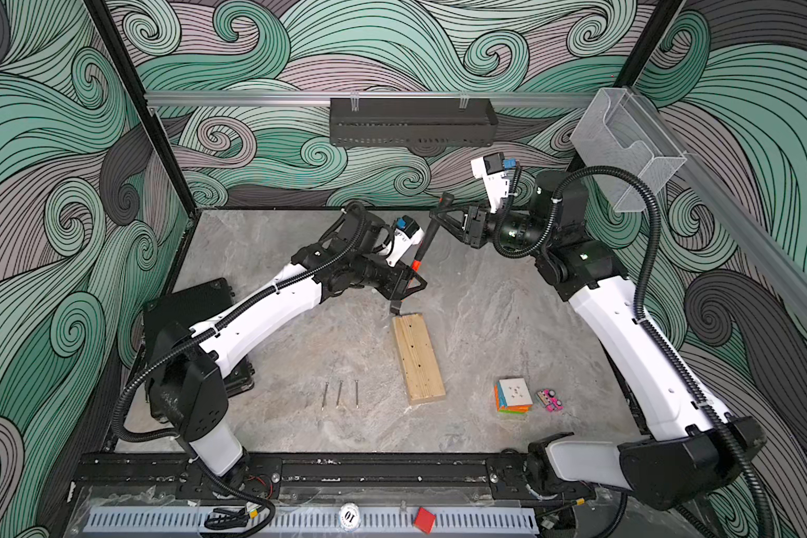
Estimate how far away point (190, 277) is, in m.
1.065
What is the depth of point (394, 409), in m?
0.839
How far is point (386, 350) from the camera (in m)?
0.926
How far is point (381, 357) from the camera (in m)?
0.916
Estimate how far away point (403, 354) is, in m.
0.875
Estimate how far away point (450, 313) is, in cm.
99.0
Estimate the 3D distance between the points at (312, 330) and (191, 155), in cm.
63.2
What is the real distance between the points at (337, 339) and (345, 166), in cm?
52.1
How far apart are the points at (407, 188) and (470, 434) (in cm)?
72.0
